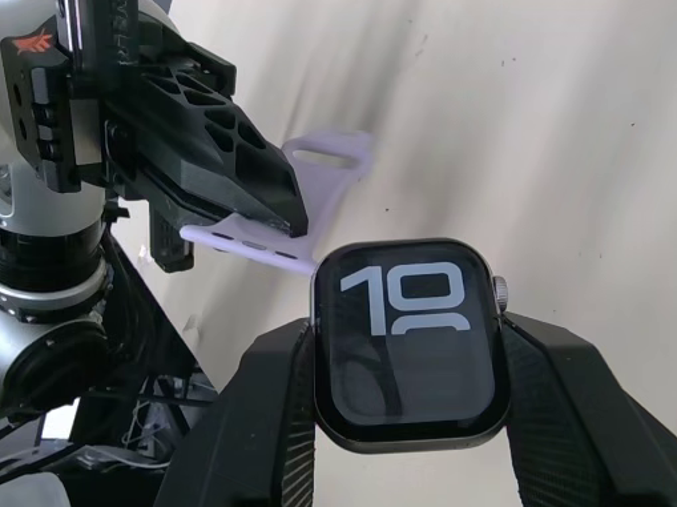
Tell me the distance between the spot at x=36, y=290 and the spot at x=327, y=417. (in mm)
Just about 261mm.
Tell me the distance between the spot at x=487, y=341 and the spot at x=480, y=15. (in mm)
Just about 182mm.
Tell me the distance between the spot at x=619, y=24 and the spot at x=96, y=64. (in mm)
Just about 161mm.
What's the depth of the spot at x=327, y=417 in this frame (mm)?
I'd say 87mm.
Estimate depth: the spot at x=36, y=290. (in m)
That's 0.289m.
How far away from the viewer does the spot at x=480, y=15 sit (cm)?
About 22.5cm from the camera.
